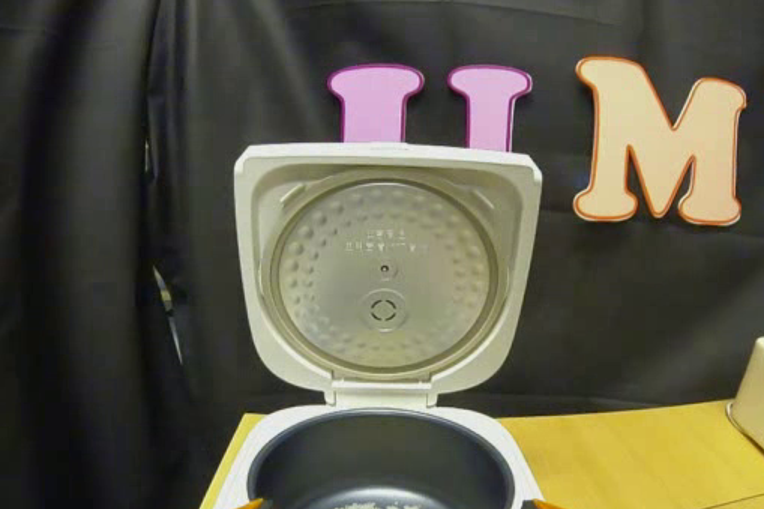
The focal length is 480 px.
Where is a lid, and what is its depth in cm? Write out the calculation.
Location: (388, 228)
Edges: (242, 274), (526, 274)
Size in pixels = 526 − 242 = 284 px
Physical size ≈ 22.7 cm
Depth = focal length × physical size ÷ size in pixels = 480 × 22.7 ÷ 284 = 38.4 cm
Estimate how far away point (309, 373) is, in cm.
41.3
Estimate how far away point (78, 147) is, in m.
0.485
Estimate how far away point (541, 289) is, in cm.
74.1
